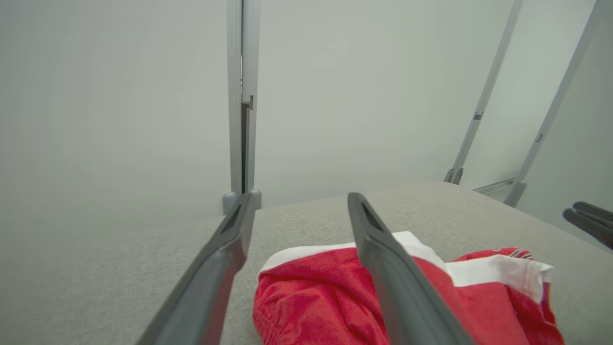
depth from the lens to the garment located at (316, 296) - 6.1 inches
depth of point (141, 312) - 7.8 inches
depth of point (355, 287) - 6.0 inches
